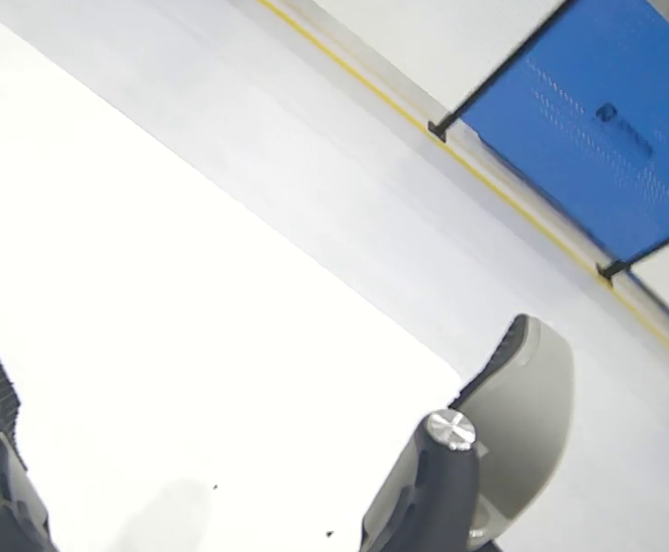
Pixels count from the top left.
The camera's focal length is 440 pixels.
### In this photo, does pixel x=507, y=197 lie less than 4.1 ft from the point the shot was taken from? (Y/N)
N.

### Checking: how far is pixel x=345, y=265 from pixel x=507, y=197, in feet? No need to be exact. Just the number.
5

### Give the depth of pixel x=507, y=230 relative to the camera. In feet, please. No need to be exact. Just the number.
9

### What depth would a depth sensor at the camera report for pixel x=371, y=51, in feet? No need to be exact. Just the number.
9

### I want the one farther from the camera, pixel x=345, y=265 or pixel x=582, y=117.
pixel x=582, y=117

